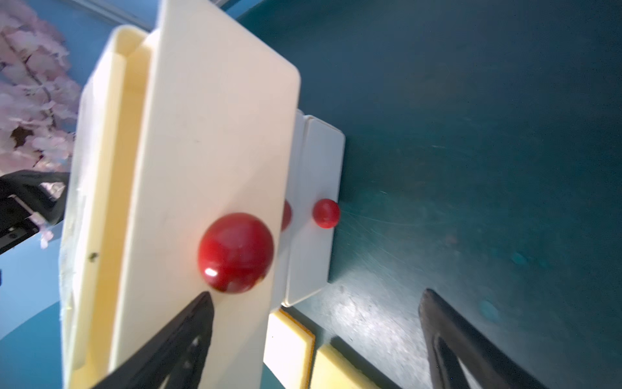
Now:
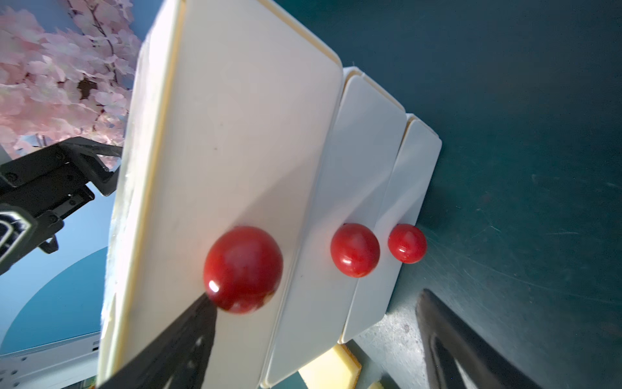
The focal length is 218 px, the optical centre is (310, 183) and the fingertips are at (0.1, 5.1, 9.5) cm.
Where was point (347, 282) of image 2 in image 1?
[280, 250]
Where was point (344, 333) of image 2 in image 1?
[288, 296]
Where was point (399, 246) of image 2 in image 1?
[320, 216]
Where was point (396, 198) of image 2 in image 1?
[312, 181]
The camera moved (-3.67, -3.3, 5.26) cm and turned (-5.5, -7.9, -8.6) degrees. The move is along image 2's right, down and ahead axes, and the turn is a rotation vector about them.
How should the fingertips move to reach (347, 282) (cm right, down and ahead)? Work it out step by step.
Match in image 1: (280, 250)
Lens distortion: small
Without the rotation = (280, 250) rotated by (5.5, 7.9, 8.6) degrees = (303, 224)
Shift in y = 224 − 282 = -58 px
Pixels from centre = 224 − 183 = 41 px
Depth = (focal length × move down − pixels from centre × move ahead) ÷ shift = (218 × (-3.3) − 41 × 5.26) ÷ (-58) = (-719.4 − 215.66) ÷ (-58) = -935.06 ÷ (-58) = 16.1 cm
Right of the camera ≈ 2.7 cm
Down from the camera ≈ 6.8 cm
Offset = (right, down, depth) − fingertips = (2.7, 6.8, 16.1) − (0.1, 5.1, 9.5) = (2.6, 1.7, 6.6) cm
Is that point where the fingertips would close? no
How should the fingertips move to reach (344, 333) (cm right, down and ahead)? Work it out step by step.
Match in image 1: (288, 296)
Lens distortion: small
Without the rotation = (288, 296) rotated by (5.5, 7.9, 8.6) degrees = (304, 268)
Shift in y = 268 − 333 = -65 px
Pixels from centre = 268 − 183 = 85 px
Depth = (focal length × move down − pixels from centre × move ahead) ÷ shift = (218 × (-3.3) − 85 × 5.26) ÷ (-65) = (-719.4 − 447.1) ÷ (-65) = -1166.5 ÷ (-65) = 17.9 cm
Right of the camera ≈ 2.8 cm
Down from the camera ≈ 11.5 cm
Offset = (right, down, depth) − fingertips = (2.8, 11.5, 17.9) − (0.1, 5.1, 9.5) = (2.7, 6.4, 8.4) cm
Is that point where the fingertips would close? no
